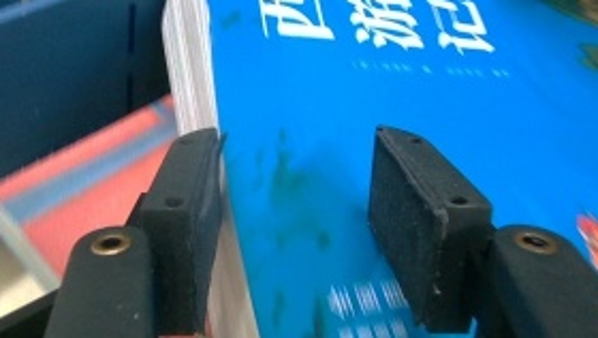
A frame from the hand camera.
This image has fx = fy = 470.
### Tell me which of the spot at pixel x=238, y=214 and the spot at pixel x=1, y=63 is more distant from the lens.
the spot at pixel x=1, y=63

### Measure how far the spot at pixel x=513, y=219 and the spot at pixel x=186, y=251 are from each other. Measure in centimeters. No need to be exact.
about 8 cm

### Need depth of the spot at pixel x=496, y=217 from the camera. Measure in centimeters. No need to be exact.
about 11 cm

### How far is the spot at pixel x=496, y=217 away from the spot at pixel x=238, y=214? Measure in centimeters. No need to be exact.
about 6 cm

